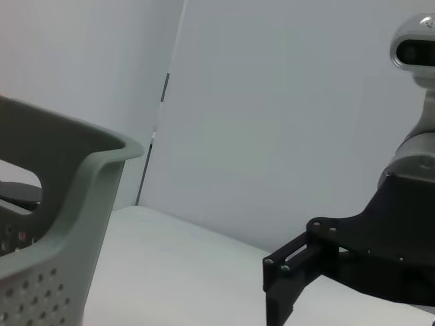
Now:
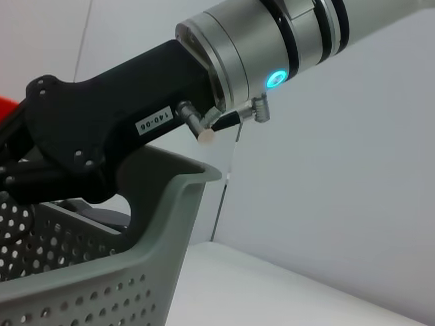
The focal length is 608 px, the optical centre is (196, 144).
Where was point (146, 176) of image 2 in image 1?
[59, 149]
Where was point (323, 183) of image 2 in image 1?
[249, 144]
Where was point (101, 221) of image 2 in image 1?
[9, 198]
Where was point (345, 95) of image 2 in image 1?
[271, 53]
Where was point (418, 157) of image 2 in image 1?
[342, 117]
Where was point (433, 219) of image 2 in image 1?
[356, 178]
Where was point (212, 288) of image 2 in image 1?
[136, 256]
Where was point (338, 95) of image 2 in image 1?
[264, 53]
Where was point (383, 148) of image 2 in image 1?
[308, 108]
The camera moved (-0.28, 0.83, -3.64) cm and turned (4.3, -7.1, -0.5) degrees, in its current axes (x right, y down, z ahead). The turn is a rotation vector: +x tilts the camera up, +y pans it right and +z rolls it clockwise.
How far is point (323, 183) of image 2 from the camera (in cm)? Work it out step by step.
In image 1: (249, 144)
Lens distortion: small
With the camera's turn undone = (249, 144) rotated by (-4.3, 7.1, 0.5) degrees = (326, 191)
Parallax in y = 191 - 183 = 8 px, too small to triangulate
Depth ≈ 88.0 cm
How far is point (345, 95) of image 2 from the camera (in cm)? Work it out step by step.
In image 1: (271, 53)
Lens distortion: small
With the camera's turn undone = (271, 53) rotated by (-4.3, 7.1, 0.5) degrees = (349, 99)
Parallax in x = 349 - 345 = 4 px, too small to triangulate
Depth ≈ 87.1 cm
